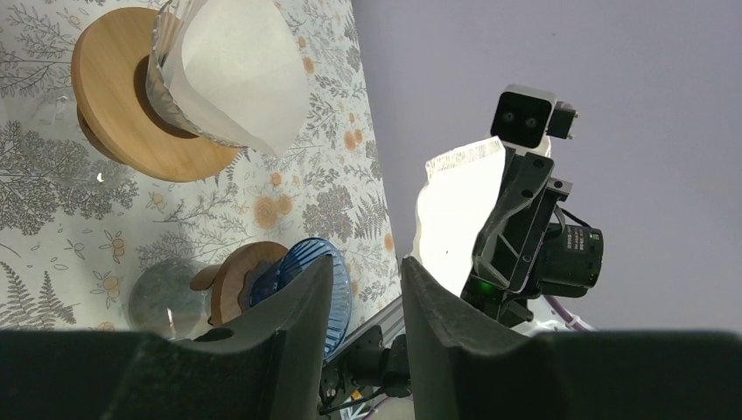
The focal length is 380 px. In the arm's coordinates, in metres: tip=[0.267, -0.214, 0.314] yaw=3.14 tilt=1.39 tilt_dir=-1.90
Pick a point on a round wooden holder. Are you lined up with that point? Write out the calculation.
Round wooden holder: pixel (173, 155)
Spot straight below the gripper: (37, 299)
Offset right in the image ~ 0.003 m
Offset up in the image ~ 0.090 m
Image right, in the arm's axes = (cos(yaw), sin(yaw)) = (cos(3.14), sin(3.14)) = (-1.000, 0.002)
Image up, in the arm's axes = (-sin(yaw), cos(yaw)) = (-0.002, -1.000)
Move = offset right * image right + offset up * image up = 0.003 * (-1.000, 0.002) + 0.090 * (-0.002, -1.000) = (-0.003, -0.090) m
Goal = tip + move = (0.267, -0.214) + (-0.003, -0.090) = (0.264, -0.304) m
Distance to move = sqrt((-0.003)**2 + (-0.090)**2) = 0.090 m
Lined up (within 0.02 m)? 0.090 >= 0.02, so no
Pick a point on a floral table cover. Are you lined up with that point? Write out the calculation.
Floral table cover: pixel (83, 238)
Spot straight below the gripper: (37, 299)
Offset right in the image ~ 0.020 m
Offset up in the image ~ 0.055 m
Image right, in the arm's axes = (cos(yaw), sin(yaw)) = (cos(3.14), sin(3.14)) = (-1.000, 0.002)
Image up, in the arm's axes = (-sin(yaw), cos(yaw)) = (-0.002, -1.000)
Move = offset right * image right + offset up * image up = 0.020 * (-1.000, 0.002) + 0.055 * (-0.002, -1.000) = (-0.020, -0.055) m
Goal = tip + move = (0.267, -0.214) + (-0.020, -0.055) = (0.247, -0.269) m
Distance to move = sqrt((-0.020)**2 + (-0.055)**2) = 0.059 m
Lined up (within 0.02 m)? 0.059 >= 0.02, so no
